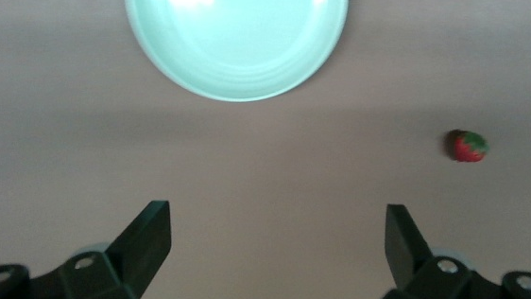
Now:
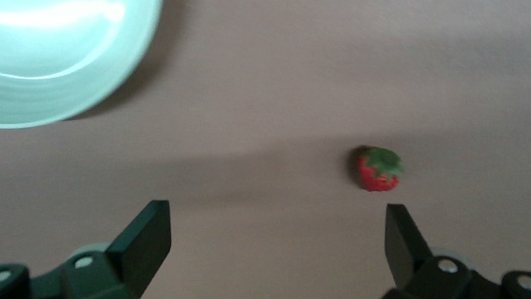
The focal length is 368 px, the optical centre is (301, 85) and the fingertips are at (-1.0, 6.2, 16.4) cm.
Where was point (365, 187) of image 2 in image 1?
[456, 158]
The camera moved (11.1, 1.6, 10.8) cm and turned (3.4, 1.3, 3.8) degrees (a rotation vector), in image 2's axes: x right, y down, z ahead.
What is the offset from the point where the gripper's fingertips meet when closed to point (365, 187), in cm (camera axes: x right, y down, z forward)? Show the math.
In image 1: (456, 158)
Lens distortion: small
With the camera's turn undone = (456, 158) rotated by (-3.4, -1.3, -3.8) degrees = (453, 170)
Parallax in x = 453 - 365 = 88 px
Pixels from centre = 453 - 301 = 152 px
Depth = (focal length * move right - pixels from centre * move ahead) / parallax = (368 * 11.1 - 152 * 10.8) / 88 = (4084.8 - 1641.6) / 88 = 2443.2 / 88 = 27.8 cm
Right of the camera = (x - centre x) * depth / focal length = (365 - 301) * 27.8 / 368 = 4.8 cm
Down from the camera = (y - centre y) * depth / focal length = (187 - 85) * 27.8 / 368 = 7.7 cm
Offset = (right, down, depth) - fingertips = (4.8, 7.7, 27.8) - (-1.0, 6.2, 16.4) = (5.8, 1.5, 11.4) cm
Would the fingertips close on that exact spot? no
